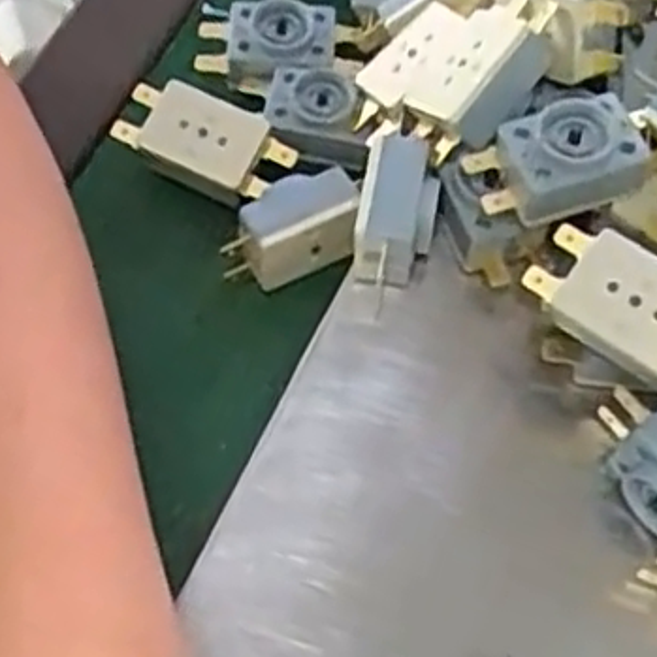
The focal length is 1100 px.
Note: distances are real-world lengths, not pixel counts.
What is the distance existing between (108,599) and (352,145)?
175 millimetres

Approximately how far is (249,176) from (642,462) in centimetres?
15.1

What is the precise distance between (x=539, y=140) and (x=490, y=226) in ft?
0.100

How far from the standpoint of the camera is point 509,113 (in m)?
0.314

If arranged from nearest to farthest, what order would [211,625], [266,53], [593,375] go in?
[211,625] → [593,375] → [266,53]

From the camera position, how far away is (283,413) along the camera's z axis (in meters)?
0.311

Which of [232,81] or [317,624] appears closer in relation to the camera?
[317,624]

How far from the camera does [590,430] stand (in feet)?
1.062

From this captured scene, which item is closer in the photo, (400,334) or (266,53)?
(400,334)

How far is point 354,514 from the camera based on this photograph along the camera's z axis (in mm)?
303

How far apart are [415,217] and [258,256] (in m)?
0.057

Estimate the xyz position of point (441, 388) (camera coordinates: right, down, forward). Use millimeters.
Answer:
(34, 18, 326)

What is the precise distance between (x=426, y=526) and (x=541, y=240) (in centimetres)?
9.1

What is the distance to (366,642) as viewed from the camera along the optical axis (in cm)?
28.7

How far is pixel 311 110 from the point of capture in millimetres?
365

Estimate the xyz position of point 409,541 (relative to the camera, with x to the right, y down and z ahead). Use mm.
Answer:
(22, 58, 303)

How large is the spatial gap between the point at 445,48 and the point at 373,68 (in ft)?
0.109

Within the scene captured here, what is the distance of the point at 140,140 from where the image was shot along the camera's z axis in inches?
14.10

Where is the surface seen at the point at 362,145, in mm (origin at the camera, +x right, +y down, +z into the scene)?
(11, -60, 360)

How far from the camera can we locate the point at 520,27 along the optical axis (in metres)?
0.320

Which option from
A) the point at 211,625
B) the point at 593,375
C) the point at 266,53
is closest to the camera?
the point at 211,625

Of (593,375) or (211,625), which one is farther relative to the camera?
(593,375)

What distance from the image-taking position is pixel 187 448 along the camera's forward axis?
336mm
